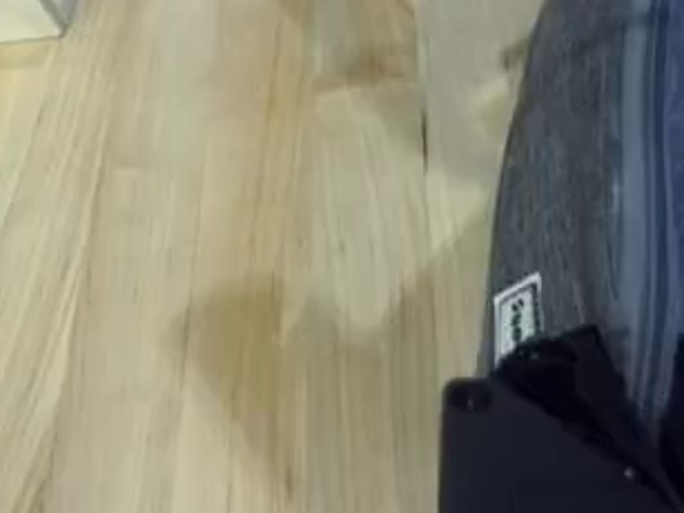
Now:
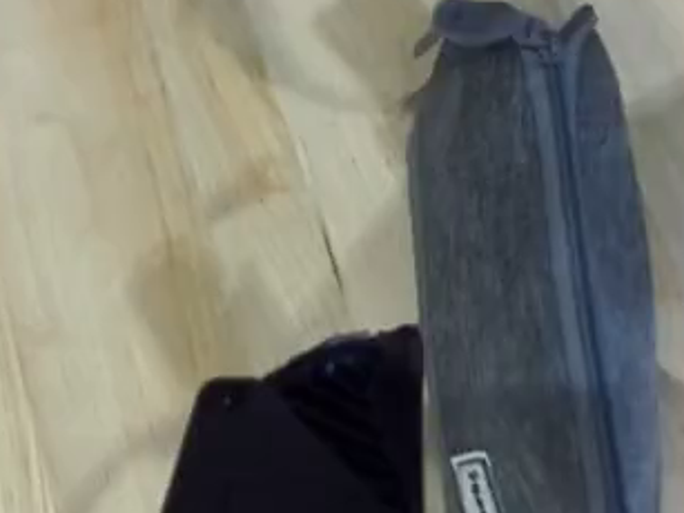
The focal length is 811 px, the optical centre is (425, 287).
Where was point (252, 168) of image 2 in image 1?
[372, 54]
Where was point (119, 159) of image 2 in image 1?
[252, 30]
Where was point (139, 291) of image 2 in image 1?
[229, 137]
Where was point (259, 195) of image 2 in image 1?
[371, 76]
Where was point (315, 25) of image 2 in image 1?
out of view
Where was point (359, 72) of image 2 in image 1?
out of view
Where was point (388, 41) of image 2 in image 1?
out of view
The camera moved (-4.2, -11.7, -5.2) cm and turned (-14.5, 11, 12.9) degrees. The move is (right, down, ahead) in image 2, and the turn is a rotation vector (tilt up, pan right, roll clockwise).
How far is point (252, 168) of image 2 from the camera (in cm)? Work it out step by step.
Match in image 1: (372, 54)
Lens distortion: small
Corrected for the turn = (372, 54) rotated by (14.5, -11, -12.9) degrees = (111, -165)
Parallax in y = -165 − 168 = -333 px
Pixels from centre = -165 − 287 = -452 px
Depth = (focal length × move down − pixels from centre × move ahead) / parallax = (811 × (-11.7) − (-452) × (-5.2)) / (-333) = (-9488.7 − 2350.4) / (-333) = -11839.1 / (-333) = 35.6 cm
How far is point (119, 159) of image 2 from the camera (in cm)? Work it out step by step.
Match in image 1: (252, 30)
Lens distortion: small
Corrected for the turn = (252, 30) rotated by (14.5, -11, -12.9) degrees = (-45, -174)
Parallax in y = -174 − 159 = -333 px
Pixels from centre = -174 − 287 = -461 px
Depth = (focal length × move down − pixels from centre × move ahead) / parallax = (811 × (-11.7) − (-461) × (-5.2)) / (-333) = (-9488.7 − 2397.2) / (-333) = -11885.9 / (-333) = 35.7 cm
